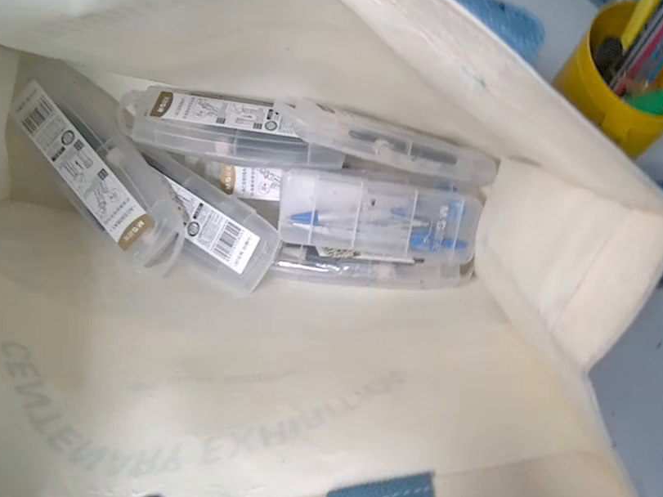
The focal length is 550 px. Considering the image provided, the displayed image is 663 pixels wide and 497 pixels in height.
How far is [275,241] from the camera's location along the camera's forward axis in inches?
13.84

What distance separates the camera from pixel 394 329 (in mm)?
315

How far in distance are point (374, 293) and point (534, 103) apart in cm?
19.8

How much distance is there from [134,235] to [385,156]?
15.4 cm

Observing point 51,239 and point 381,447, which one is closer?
point 381,447

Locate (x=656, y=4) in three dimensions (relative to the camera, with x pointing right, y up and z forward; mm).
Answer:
(228, 159, 345)

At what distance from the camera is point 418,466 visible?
0.215m

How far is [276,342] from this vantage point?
0.311 m

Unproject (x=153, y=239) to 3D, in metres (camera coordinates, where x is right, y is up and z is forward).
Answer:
(-0.103, 0.007, 0.349)

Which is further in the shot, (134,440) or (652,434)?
(652,434)

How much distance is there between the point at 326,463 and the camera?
222 mm

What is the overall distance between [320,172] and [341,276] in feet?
0.206

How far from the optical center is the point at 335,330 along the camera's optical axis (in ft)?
1.043

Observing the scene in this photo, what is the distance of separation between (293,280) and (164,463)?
145 millimetres

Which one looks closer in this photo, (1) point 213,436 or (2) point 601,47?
(1) point 213,436

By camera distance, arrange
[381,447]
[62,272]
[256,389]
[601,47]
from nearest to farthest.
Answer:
1. [381,447]
2. [256,389]
3. [62,272]
4. [601,47]

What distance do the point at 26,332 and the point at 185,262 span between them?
94 millimetres

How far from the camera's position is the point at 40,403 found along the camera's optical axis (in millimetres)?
249

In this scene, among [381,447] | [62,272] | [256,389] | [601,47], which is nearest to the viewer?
[381,447]

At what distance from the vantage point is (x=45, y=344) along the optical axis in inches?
11.03

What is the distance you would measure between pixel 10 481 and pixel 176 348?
3.95 inches

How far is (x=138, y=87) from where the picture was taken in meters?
0.340

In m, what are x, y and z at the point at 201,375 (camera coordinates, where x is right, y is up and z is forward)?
(-0.060, -0.056, 0.286)
